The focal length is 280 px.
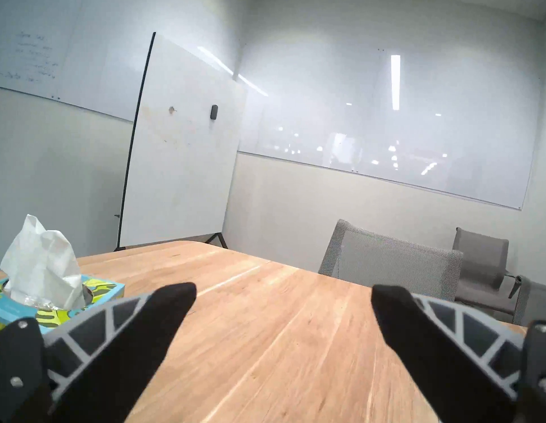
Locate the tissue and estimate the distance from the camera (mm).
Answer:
(43, 268), 206 mm

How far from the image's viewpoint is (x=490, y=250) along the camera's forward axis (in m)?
2.03

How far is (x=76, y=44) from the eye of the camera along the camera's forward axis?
1468 millimetres

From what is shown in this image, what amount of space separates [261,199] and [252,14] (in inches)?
82.83

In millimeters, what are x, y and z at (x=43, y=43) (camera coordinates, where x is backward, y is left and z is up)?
(-1279, 1312, 951)

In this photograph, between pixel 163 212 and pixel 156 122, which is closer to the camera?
pixel 156 122

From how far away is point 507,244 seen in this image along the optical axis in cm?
203.7

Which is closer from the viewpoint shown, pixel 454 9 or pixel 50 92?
pixel 50 92

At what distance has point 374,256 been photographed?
95.5cm

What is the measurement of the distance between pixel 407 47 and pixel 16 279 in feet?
9.98

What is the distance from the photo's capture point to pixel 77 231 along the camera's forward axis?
1.81m

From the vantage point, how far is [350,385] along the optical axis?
372 mm

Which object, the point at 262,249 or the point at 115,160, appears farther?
the point at 262,249

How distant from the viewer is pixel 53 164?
156.7cm

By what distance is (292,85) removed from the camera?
2.79 meters

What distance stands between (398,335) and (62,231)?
7.158 feet

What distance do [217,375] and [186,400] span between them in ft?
0.20

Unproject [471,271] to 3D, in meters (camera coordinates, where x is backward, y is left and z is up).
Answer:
(-2.022, -1.603, -0.487)
